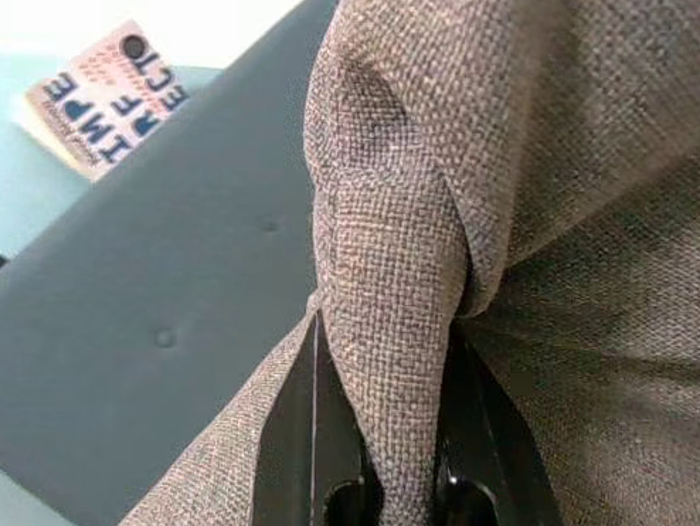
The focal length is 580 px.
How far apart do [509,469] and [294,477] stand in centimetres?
2.5

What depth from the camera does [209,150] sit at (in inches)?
31.57

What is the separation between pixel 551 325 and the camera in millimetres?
94

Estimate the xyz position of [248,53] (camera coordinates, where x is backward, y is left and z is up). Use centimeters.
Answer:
(-86.0, 15.6, 32.2)

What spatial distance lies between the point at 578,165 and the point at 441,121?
0.061 ft

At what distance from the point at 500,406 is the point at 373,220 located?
0.03 meters

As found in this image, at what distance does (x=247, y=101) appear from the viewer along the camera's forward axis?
0.84m

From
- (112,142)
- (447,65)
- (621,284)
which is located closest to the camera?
(447,65)

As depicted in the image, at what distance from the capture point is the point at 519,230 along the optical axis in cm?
7.7

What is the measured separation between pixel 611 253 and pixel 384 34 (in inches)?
1.77

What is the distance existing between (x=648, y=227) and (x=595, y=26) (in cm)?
3.0

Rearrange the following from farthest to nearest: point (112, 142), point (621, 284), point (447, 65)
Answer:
point (112, 142)
point (621, 284)
point (447, 65)

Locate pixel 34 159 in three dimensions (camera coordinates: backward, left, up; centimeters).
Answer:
(-77.9, 44.1, 14.5)

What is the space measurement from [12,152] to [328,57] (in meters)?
0.85

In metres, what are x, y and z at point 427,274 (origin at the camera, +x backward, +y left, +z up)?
(-0.068, -0.009, -0.001)

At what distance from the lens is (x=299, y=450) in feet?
0.22

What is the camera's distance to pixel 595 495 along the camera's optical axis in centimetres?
10.2

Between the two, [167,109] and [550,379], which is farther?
[167,109]

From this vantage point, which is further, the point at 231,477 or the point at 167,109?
the point at 167,109

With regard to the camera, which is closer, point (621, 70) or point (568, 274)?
point (621, 70)

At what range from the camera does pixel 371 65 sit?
65mm

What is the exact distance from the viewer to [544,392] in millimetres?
101

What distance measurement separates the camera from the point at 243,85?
84.2 cm
